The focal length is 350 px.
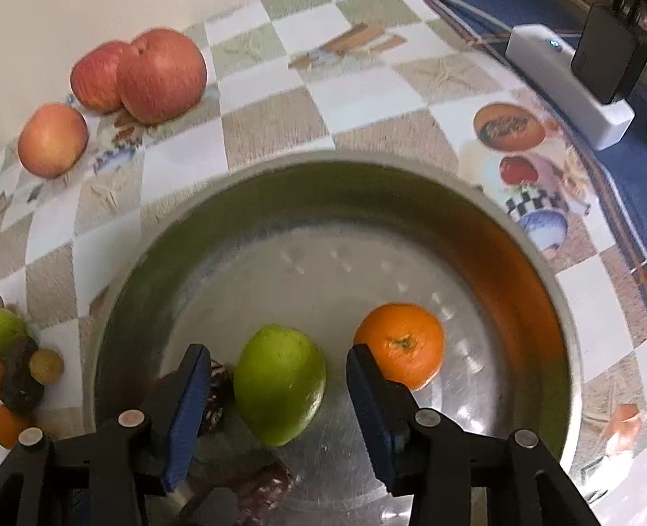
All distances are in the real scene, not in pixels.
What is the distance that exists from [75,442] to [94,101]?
303mm

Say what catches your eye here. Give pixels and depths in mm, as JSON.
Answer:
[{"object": "metal bowl", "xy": [532, 272], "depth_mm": 130}, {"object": "green fruit", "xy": [281, 393], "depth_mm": 125}]

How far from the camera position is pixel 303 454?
0.472ft

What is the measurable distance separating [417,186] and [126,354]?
166 millimetres

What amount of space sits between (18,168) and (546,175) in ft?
1.64

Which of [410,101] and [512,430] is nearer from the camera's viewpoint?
[512,430]

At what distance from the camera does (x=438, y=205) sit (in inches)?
6.07

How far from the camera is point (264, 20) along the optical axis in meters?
0.27

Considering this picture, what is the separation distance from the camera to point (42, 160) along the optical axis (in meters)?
0.21

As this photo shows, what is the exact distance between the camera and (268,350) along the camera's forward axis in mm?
131

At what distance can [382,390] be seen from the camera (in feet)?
0.32

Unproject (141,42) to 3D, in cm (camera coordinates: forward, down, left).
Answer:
(19.6, -16.9, 13.1)

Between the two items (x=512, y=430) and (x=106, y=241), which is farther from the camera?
(x=106, y=241)

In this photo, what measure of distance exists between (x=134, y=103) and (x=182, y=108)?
0.04 meters

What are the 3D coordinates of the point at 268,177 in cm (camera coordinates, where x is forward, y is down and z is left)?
(16.5, -4.2, 2.6)

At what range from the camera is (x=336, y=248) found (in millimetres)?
176

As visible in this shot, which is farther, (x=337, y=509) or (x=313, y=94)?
(x=313, y=94)

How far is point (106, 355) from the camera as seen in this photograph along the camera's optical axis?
145mm
